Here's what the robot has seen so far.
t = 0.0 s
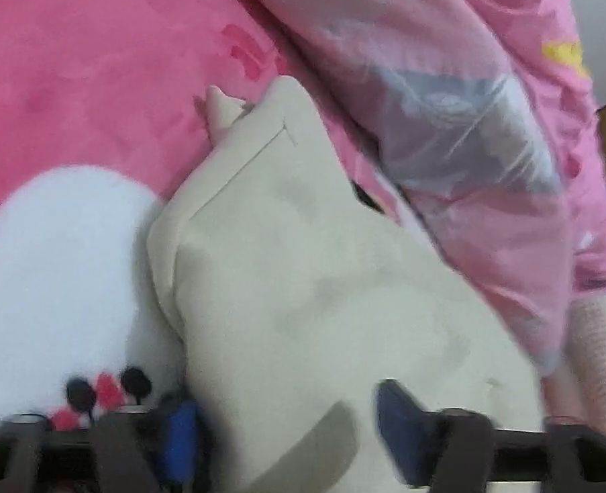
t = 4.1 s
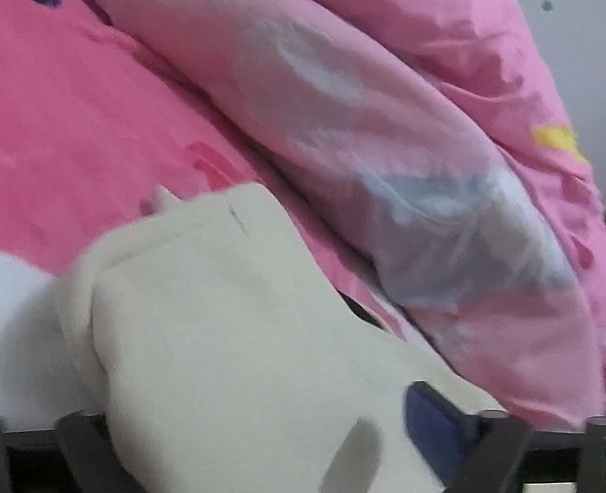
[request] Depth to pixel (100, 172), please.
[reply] Approx. 8.3 in.
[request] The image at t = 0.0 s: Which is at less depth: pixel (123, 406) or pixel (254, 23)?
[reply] Pixel (123, 406).
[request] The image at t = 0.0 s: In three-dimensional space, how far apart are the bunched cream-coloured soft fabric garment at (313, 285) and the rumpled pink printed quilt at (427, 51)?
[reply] Approx. 13.1 in.
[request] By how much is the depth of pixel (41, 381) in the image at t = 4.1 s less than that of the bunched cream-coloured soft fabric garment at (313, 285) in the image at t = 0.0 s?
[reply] 2.5 in.
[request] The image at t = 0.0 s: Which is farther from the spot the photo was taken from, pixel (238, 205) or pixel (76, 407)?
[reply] Pixel (238, 205).
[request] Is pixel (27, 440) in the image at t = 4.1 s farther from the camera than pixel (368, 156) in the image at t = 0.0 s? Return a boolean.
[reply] False
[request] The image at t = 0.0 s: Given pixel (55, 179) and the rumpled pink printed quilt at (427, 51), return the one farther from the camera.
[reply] The rumpled pink printed quilt at (427, 51).
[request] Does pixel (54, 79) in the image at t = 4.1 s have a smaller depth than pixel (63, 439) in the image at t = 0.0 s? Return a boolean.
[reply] False
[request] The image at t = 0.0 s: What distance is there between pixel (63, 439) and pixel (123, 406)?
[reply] Approx. 1.7 in.
